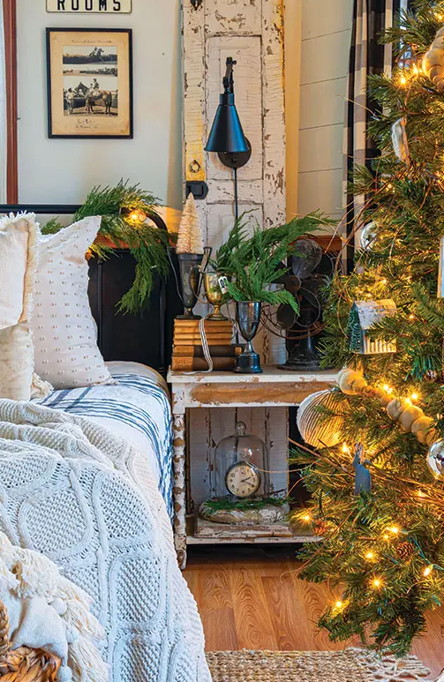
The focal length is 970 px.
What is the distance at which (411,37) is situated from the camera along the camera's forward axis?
1769 mm

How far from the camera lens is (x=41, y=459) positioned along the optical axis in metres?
1.61

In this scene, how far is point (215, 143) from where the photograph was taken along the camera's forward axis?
335 cm

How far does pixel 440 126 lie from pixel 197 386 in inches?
61.6

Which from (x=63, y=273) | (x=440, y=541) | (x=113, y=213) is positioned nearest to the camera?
(x=440, y=541)

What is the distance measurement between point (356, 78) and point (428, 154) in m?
1.80

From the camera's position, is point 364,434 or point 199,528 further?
point 199,528

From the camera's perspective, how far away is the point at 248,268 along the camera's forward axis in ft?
10.4

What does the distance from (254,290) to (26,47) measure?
1303 mm

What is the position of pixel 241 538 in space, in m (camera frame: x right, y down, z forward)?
(0.06, 0.64, 3.16)

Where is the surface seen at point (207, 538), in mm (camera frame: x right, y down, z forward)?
(-45, 640, 3147)

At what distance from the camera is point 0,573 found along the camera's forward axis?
1.13m

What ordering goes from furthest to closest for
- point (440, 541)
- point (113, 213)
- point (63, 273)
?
1. point (113, 213)
2. point (63, 273)
3. point (440, 541)

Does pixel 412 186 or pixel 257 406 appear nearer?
pixel 412 186

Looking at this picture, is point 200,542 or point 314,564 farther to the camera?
point 200,542

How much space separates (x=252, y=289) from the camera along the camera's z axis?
3.17 metres

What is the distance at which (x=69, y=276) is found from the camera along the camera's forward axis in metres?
2.93

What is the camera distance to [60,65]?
361 centimetres

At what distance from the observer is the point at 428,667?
232 centimetres

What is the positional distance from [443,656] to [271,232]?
5.01 ft

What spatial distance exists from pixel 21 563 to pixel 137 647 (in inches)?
15.9

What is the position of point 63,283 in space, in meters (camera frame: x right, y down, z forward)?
(-0.47, -0.17, 2.91)

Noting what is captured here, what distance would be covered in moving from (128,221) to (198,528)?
1083 mm
